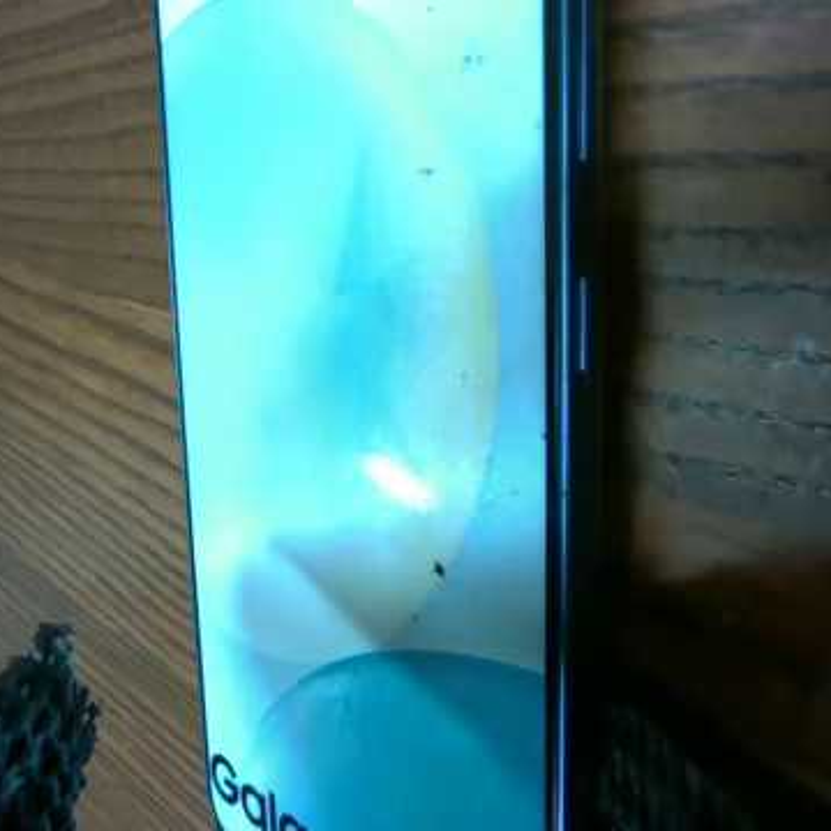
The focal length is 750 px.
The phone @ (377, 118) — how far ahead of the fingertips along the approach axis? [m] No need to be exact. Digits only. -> 0.03
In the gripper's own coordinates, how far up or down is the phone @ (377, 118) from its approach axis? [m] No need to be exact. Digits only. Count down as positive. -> -0.07
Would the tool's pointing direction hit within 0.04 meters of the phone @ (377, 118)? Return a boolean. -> false
